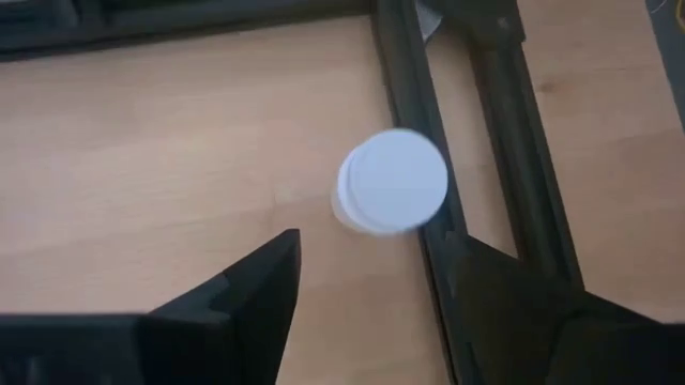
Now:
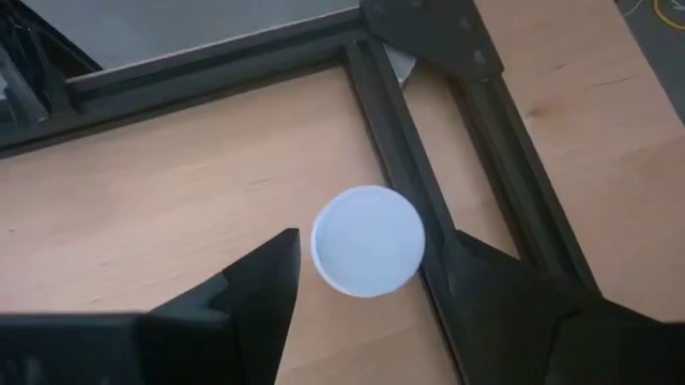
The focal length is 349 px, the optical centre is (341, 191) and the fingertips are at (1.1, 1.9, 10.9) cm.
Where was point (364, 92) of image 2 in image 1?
[387, 44]
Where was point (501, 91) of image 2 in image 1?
[518, 61]
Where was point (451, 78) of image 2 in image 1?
[472, 42]
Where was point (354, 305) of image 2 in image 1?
[356, 245]
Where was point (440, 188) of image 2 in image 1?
[448, 145]
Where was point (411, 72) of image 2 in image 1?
[436, 29]
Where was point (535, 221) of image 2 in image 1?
[530, 188]
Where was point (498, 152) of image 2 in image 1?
[506, 119]
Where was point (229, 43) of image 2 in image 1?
out of view
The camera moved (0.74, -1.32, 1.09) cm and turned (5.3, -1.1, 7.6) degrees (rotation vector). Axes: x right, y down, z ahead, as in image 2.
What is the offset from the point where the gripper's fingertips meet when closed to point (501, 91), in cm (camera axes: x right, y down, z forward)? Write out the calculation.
Same point in image 1: (518, 61)
Lens distortion: small, but the parallax is too slight for a reliable depth
Estimated depth ≈ 17.8 cm
Right of the camera = (x - centre x) × depth / focal length = (501 - 341) × 17.8 / 349 = 8.2 cm
Down from the camera = (y - centre y) × depth / focal length = (91 - 191) × 17.8 / 349 = -5.1 cm
From the fingertips = (right, down, depth) - fingertips = (8.2, -5.1, 17.8) - (1.1, 1.9, 10.9) = (7.1, -7.0, 6.9) cm
Between the fingers? no
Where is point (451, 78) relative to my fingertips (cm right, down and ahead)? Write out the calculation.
Same point in image 1: (472, 42)
Lens distortion: small
Corrected for the turn = (472, 42) rotated by (-5.3, 1.1, -7.6) degrees = (457, 62)
Disparity in y = 62 - 78 = -16 px
Pixels from centre = 62 - 191 = -129 px
Depth = (focal length × move down - pixels from centre × move ahead) / disparity = (349 × (-1.32) - (-129) × 1.09) / (-16) = (-460.68 - (-140.61)) / (-16) = -320.07 / (-16) = 20.0 cm
Right of the camera = (x - centre x) × depth / focal length = (451 - 341) × 20.0 / 349 = 6.3 cm
Down from the camera = (y - centre y) × depth / focal length = (78 - 191) × 20.0 / 349 = -6.5 cm
From the fingertips = (right, down, depth) - fingertips = (6.3, -6.5, 20.0) - (1.1, 1.9, 10.9) = (5.2, -8.4, 9.1) cm
Between the fingers? no
